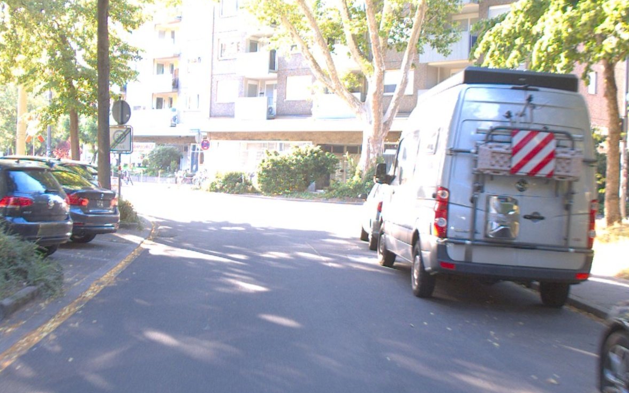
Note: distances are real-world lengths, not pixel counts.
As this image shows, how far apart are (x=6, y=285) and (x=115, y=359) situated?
2.67m

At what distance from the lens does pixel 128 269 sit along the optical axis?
510 inches

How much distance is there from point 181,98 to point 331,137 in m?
22.8

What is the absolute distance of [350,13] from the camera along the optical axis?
142 ft

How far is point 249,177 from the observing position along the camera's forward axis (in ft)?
160

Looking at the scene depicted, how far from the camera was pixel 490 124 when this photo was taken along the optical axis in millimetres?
10299

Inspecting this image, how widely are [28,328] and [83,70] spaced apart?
2328 centimetres

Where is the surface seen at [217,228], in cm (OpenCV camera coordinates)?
(-246, 77, 2180)

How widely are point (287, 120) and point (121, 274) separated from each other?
40.1 meters

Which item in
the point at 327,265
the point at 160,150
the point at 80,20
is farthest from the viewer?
the point at 160,150

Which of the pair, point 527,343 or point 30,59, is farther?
point 30,59

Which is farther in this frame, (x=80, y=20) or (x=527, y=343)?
(x=80, y=20)

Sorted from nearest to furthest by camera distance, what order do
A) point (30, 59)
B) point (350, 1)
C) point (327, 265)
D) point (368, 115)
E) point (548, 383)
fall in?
point (548, 383)
point (327, 265)
point (30, 59)
point (368, 115)
point (350, 1)

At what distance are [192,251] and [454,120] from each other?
23.6 ft

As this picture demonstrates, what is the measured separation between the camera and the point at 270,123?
53.0m

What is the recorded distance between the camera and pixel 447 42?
38.9 m

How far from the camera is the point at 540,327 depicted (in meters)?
9.53

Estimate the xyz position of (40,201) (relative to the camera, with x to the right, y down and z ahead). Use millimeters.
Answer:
(-4019, 75, 12552)

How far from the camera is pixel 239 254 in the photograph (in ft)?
51.1

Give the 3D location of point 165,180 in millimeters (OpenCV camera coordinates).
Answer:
(-10735, -1078, 61805)

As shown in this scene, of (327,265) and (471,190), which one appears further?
(327,265)

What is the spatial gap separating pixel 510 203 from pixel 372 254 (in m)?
6.91

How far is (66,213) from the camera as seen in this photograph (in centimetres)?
1300
